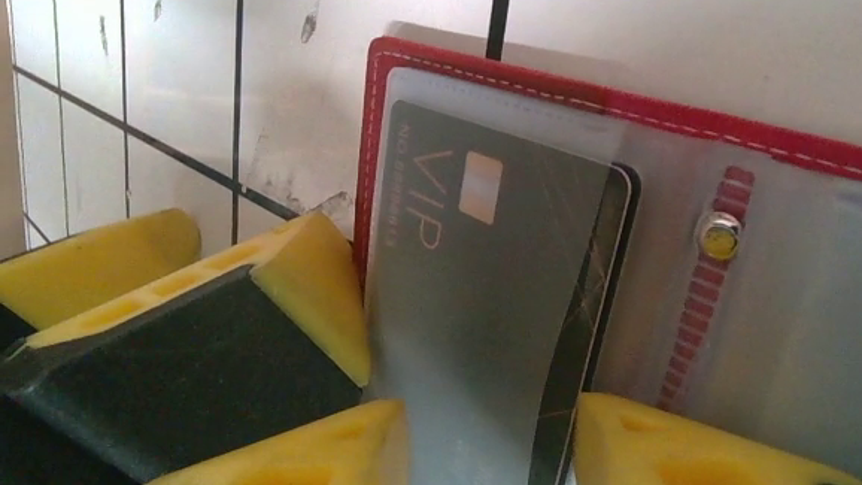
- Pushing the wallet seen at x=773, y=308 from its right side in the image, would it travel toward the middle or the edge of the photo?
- the middle
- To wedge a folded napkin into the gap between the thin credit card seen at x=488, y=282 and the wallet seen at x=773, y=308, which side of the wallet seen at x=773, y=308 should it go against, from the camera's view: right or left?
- left
